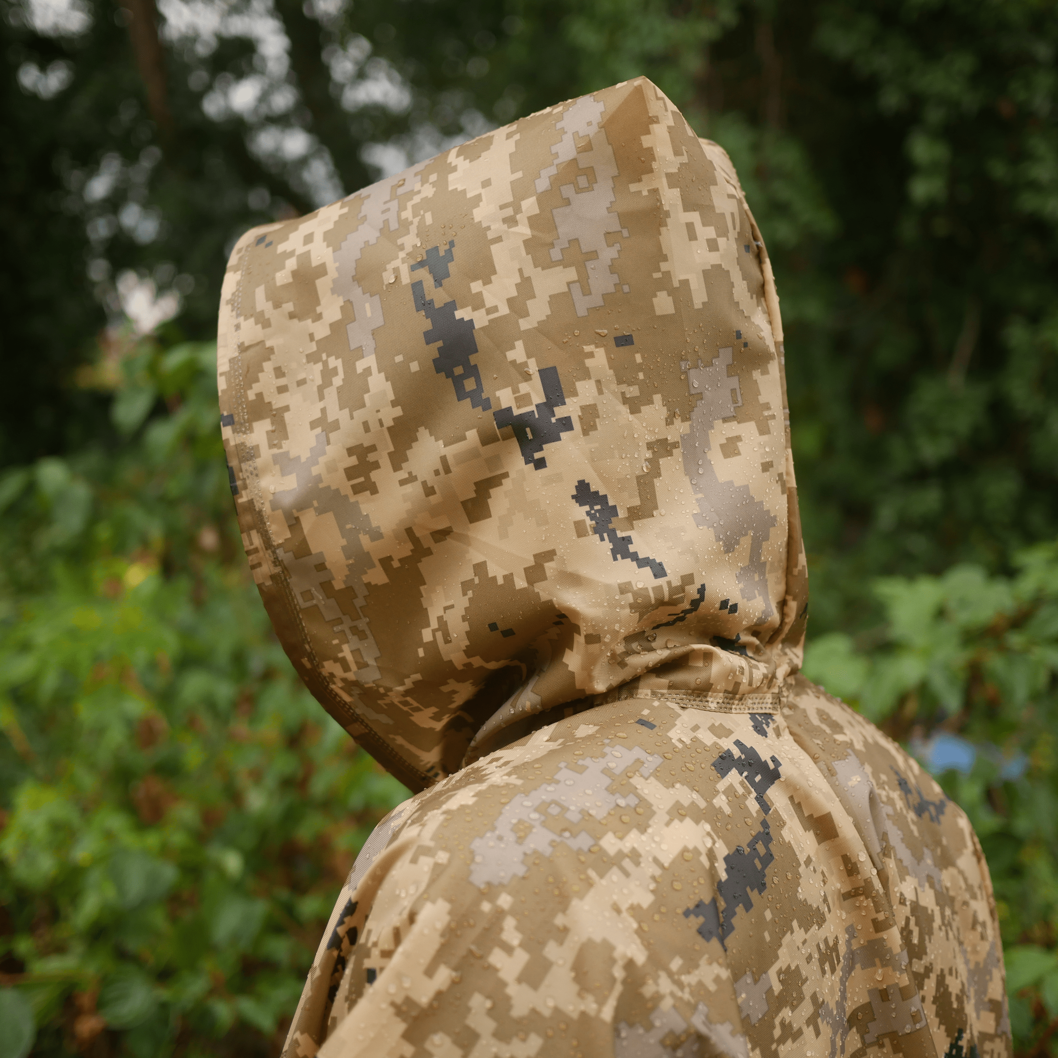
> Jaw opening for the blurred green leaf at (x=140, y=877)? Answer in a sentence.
The blurred green leaf at (x=140, y=877) has a width of 5.1 centimeters.
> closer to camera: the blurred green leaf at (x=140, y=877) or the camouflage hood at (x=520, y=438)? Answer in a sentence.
Comparing how far the blurred green leaf at (x=140, y=877) and the camouflage hood at (x=520, y=438) are from the camera, the nearer is the camouflage hood.
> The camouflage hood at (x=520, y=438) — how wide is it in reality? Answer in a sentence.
For the camouflage hood at (x=520, y=438), the width is 31.5 centimeters.
